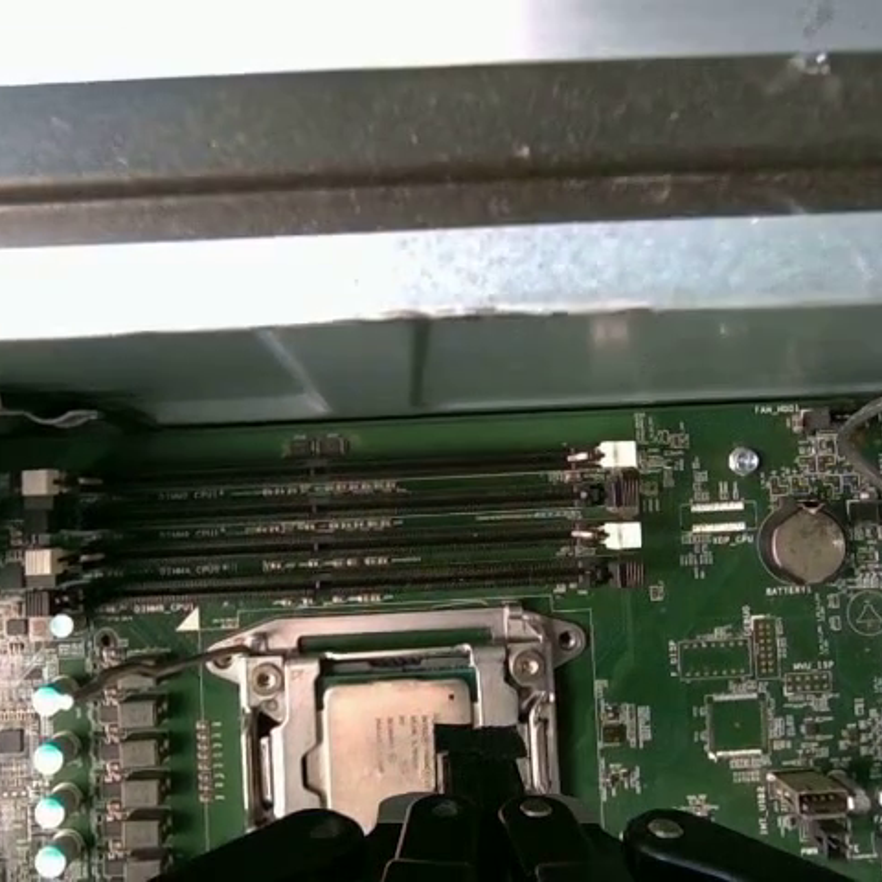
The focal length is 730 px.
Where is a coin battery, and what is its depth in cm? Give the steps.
Location: (802, 541)
Edge pixels: (757, 542), (848, 542)
Size in pixels = 848 - 757 = 91 px
Real size ≈ 2.3 cm
Distance from the camera = focal length · real size / size in pixels = 730 · 2.3 / 91 = 18.5 cm
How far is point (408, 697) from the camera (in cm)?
18.9
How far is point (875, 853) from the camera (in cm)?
19.6
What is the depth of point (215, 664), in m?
0.196
